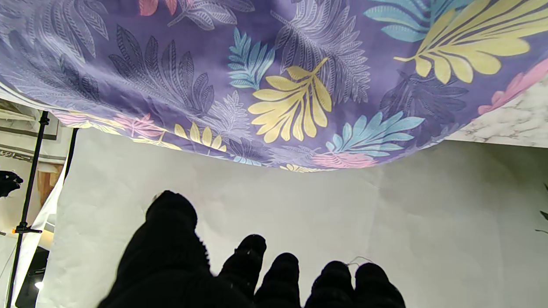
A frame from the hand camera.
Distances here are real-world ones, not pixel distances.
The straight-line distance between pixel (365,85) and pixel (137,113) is 0.199 meters.
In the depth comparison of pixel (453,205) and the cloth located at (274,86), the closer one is the cloth located at (274,86).
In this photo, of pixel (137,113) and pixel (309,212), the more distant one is pixel (309,212).
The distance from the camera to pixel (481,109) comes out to 0.218 meters.
